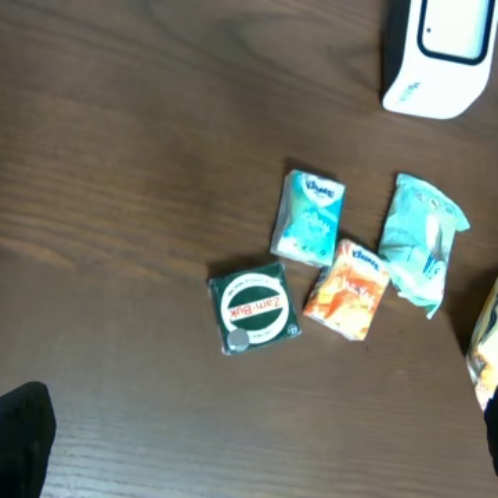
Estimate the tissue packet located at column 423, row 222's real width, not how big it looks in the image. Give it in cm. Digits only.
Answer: 6.0
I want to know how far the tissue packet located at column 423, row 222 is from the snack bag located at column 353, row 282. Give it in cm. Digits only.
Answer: 8.8
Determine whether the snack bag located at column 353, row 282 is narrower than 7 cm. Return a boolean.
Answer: true
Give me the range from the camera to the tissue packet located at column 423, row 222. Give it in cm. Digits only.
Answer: 39.9
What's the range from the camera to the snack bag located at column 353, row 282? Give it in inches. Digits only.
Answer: 14.8
